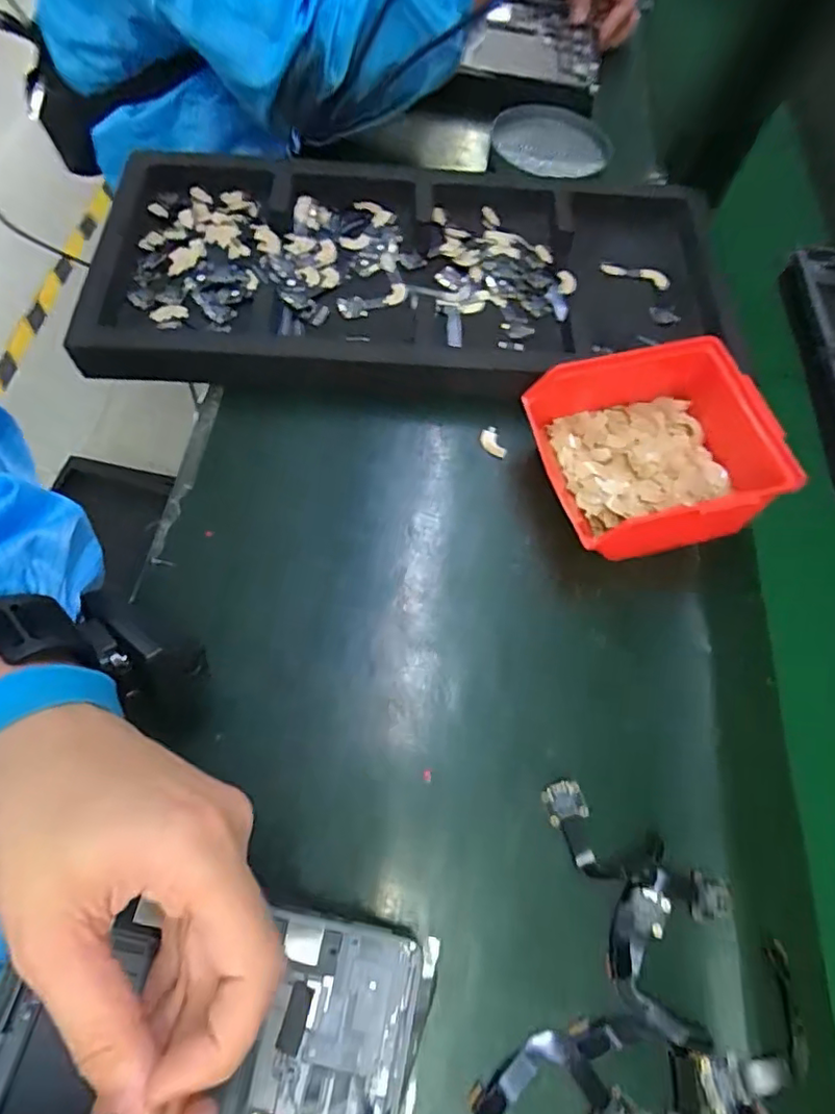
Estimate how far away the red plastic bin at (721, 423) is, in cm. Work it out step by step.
Edge pixels: (549, 482), (770, 408)
Actual size ≈ 15.0 cm
Apparent size = sqrt((770 - 549)^2 + (482 - 408)^2) = 233 px
Focal length ≈ 590 px
Depth = focal length * actual size / apparent size = 590 * 15.0 / 233 = 38.0 cm
